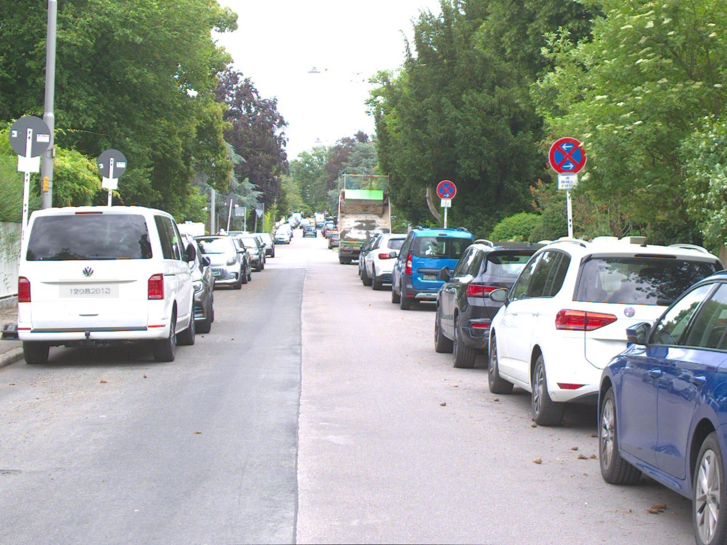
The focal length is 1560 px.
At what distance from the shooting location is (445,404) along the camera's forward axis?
1528 centimetres

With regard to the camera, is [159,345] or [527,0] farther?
[527,0]

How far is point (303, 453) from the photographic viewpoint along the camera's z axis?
11406 mm

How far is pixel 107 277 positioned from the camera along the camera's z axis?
1872cm

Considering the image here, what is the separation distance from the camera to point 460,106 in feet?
187

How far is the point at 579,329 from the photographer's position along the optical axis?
13.1 meters

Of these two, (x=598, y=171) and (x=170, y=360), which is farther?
(x=598, y=171)

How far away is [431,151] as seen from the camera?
192 ft

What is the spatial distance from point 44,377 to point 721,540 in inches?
449

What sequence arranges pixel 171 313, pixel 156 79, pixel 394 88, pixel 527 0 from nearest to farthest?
pixel 171 313 → pixel 156 79 → pixel 527 0 → pixel 394 88

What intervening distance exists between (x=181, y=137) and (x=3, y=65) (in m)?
10.2

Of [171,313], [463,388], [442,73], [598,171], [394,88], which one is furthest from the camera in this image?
[394,88]

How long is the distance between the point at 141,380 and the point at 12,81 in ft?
76.3

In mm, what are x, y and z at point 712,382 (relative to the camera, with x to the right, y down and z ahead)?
(1789, 560, 7997)

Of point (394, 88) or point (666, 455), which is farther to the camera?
point (394, 88)

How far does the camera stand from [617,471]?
10.4 meters

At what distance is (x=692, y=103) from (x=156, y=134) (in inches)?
816

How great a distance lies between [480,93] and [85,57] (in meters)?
23.3

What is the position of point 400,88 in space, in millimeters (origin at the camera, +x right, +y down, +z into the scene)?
(1445, -6994, 59697)

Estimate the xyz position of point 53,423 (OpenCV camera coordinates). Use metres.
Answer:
(-2.63, 1.27, 13.21)

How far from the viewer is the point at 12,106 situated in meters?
37.3

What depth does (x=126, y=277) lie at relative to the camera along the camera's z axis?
61.5 feet

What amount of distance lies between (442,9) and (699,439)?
5389cm
